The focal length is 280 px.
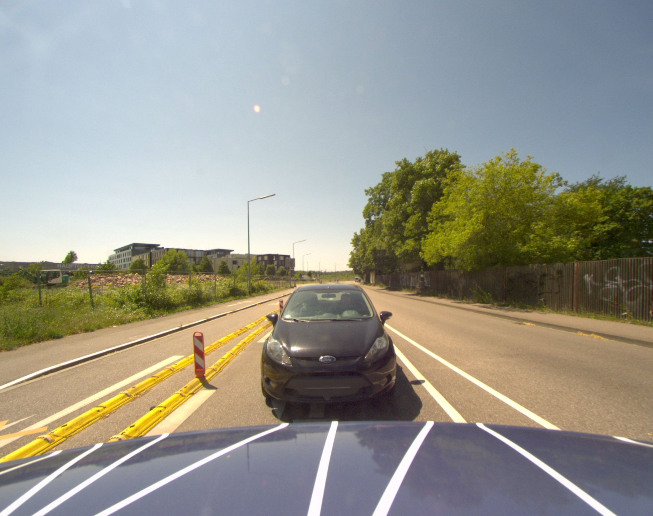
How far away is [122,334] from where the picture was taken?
8.74m

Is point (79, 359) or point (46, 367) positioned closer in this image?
point (46, 367)

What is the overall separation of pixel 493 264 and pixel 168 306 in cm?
1721

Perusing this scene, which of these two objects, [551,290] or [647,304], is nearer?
[647,304]

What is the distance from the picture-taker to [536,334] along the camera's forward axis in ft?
27.5

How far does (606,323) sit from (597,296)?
3.91 ft

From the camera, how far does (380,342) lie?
347cm

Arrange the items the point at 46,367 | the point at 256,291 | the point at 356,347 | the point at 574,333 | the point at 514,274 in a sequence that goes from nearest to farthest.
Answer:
the point at 356,347 < the point at 46,367 < the point at 574,333 < the point at 514,274 < the point at 256,291

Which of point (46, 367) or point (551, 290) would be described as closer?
point (46, 367)

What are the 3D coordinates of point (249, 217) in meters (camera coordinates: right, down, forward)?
(-6.54, -3.40, 24.94)

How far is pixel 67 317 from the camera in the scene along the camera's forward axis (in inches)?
429

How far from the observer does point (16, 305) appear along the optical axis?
582 inches

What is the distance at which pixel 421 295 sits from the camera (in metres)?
23.4

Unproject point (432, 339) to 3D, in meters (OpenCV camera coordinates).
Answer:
(2.89, 2.21, 7.37)

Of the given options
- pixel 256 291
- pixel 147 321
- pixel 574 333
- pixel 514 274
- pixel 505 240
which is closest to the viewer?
pixel 574 333

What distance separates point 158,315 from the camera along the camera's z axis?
1199 centimetres

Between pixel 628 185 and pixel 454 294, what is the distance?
48.3 meters

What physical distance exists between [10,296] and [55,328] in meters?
11.2

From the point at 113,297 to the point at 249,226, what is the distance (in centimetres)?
1297

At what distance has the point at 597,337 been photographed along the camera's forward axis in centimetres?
727

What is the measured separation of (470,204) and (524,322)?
22.8 ft

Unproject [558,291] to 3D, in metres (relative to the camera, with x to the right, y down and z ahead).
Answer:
(9.66, 1.39, 11.32)

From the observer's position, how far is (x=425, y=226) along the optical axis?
23289 mm
